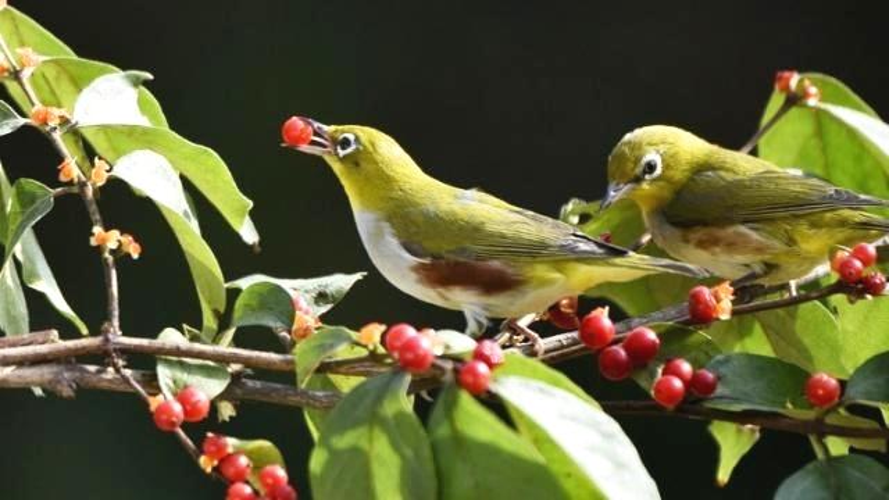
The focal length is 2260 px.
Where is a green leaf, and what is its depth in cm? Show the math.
Position in the image: (182, 227)
Opposite edges: (139, 150), (218, 322)
Apparent size = sqrt((218 - 139)**2 + (322 - 150)**2) = 189 px
Actual size ~ 4.7 cm
Distance from the camera = focal length * actual size / apparent size = 2260 * 4.7 / 189 = 56.2 cm
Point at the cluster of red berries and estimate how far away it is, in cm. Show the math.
Position in the image: (641, 357)
Opposite edges: (581, 325), (710, 395)
Apparent size = sqrt((710 - 581)**2 + (395 - 325)**2) = 147 px
Actual size ~ 3.6 cm
Distance from the camera = focal length * actual size / apparent size = 2260 * 3.6 / 147 = 55.3 cm
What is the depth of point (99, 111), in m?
0.578
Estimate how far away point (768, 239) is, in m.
0.756
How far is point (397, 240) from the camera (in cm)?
68.9
